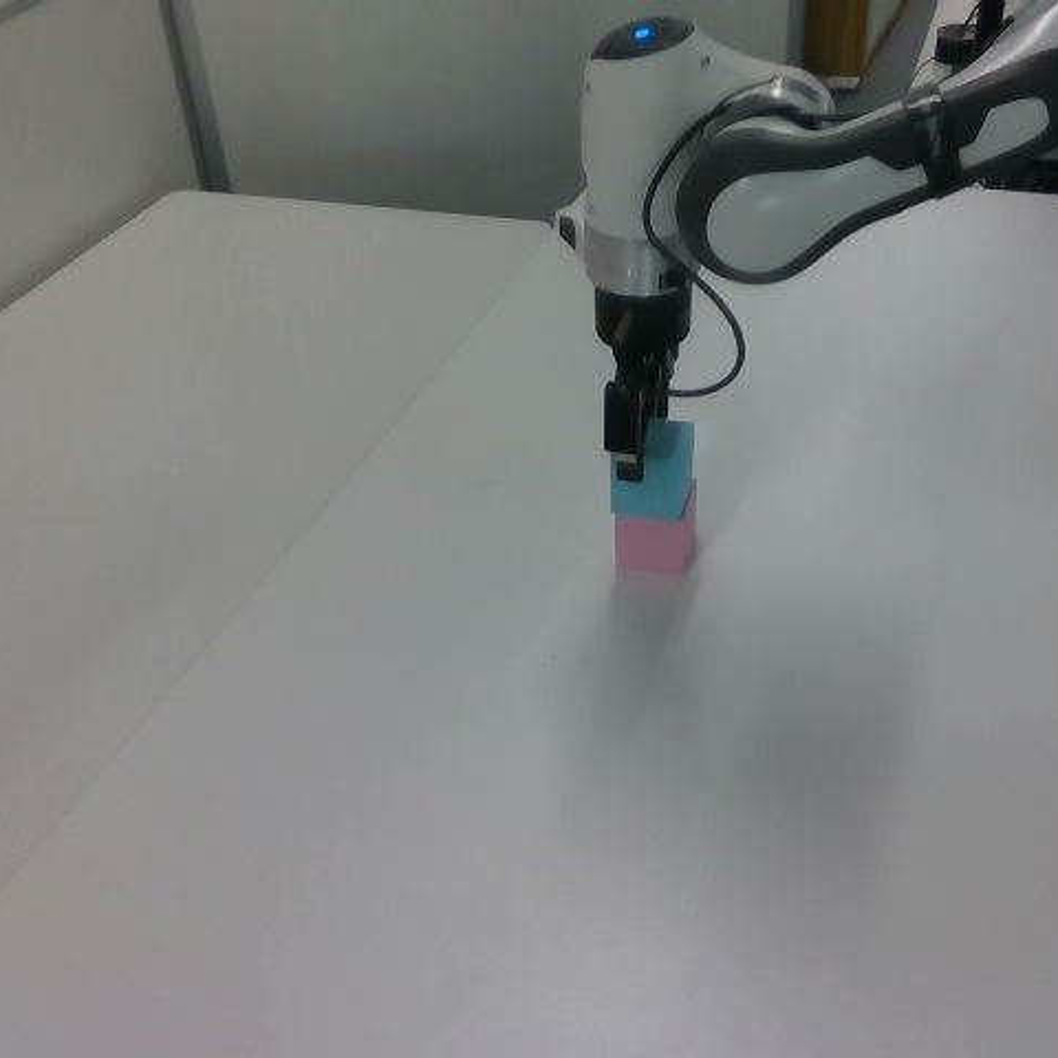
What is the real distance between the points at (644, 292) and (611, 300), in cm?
3.2
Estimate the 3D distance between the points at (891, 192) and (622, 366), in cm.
27.0
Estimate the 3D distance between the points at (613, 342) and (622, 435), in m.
0.074
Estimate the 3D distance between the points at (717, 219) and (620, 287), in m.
0.153
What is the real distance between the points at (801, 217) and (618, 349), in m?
0.227
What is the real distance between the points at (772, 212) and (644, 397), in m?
0.256
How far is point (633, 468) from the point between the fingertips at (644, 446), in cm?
6.0
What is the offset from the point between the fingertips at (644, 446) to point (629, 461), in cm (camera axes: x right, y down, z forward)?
-1.7, 1.6, -5.7
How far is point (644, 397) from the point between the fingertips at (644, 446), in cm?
7.4
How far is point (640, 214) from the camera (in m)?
0.946
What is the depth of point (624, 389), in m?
1.015
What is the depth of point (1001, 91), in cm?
78.9
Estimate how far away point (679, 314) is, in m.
1.014
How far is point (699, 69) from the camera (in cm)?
89.3
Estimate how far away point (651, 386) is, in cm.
105.3
